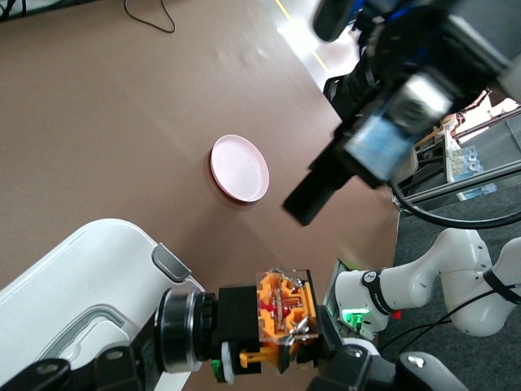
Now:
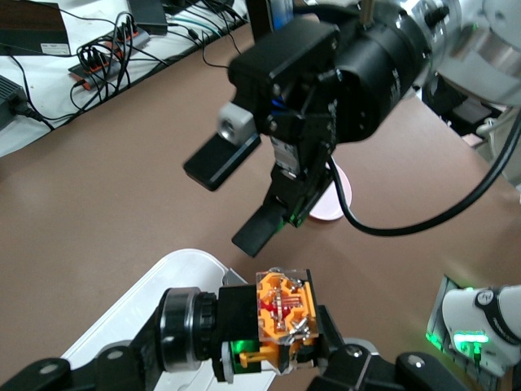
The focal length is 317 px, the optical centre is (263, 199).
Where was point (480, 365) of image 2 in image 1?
[360, 332]
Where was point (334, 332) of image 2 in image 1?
on the gripper
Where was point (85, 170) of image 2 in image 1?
out of view
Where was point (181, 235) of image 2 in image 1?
[92, 205]
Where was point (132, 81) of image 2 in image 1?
[29, 8]
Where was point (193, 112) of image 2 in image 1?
[110, 67]
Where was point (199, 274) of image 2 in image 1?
[124, 248]
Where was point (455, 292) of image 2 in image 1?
[346, 272]
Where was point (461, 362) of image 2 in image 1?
[345, 331]
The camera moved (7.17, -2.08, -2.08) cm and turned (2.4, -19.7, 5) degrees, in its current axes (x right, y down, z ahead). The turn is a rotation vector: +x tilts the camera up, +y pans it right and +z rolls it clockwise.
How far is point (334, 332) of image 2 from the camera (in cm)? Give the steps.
Match in image 1: it moves with the camera, so can't triangulate
Estimated depth ≈ 12.7 cm
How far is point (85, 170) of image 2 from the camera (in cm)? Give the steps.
Match in image 1: out of view, so can't triangulate
Estimated depth ≈ 63.4 cm
